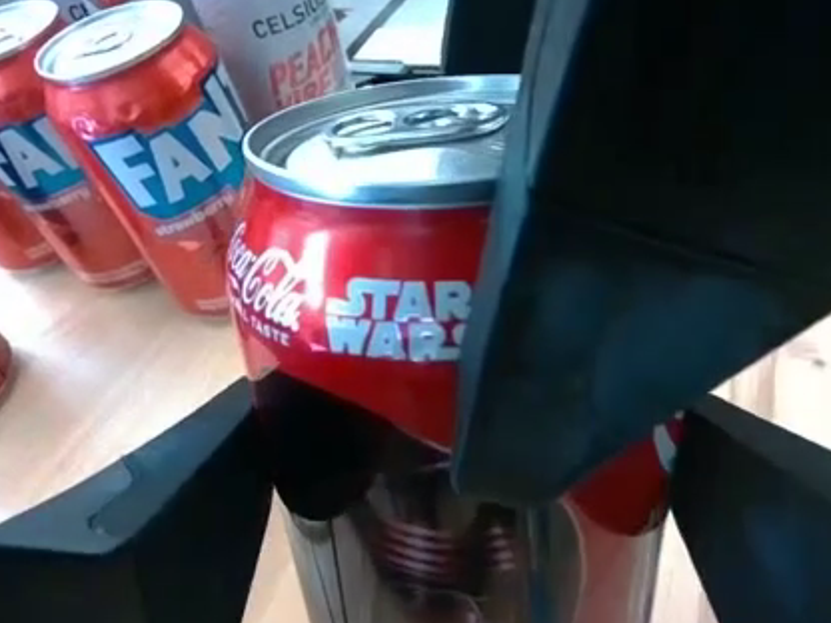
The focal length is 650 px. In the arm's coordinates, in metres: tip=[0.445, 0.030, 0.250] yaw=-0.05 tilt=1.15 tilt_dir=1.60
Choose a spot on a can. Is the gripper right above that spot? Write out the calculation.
Can: pixel (364, 310)
Where the gripper would land: (468, 408)
Gap right in the image ~ -0.007 m
Gap up in the image ~ -0.015 m (measured in the arm's xy plane; from this camera angle, the point appears above the landing spot)
Image right, in the arm's axes = (cos(yaw), sin(yaw)) = (cos(-0.05), sin(-0.05)) = (0.999, -0.050)
Image up, in the arm's axes = (-sin(yaw), cos(yaw)) = (0.050, 0.999)
Move = gap right * image right + gap up * image up = -0.007 * (0.999, -0.050) + (-0.015) * (0.050, 0.999) = (-0.008, -0.015) m
Goal = tip + move = (0.445, 0.030) + (-0.008, -0.015) = (0.437, 0.015) m
Distance to move = sqrt((-0.008)**2 + (-0.015)**2) = 0.017 m
Lined up (within 0.02 m)? 0.017 < 0.02, so yes
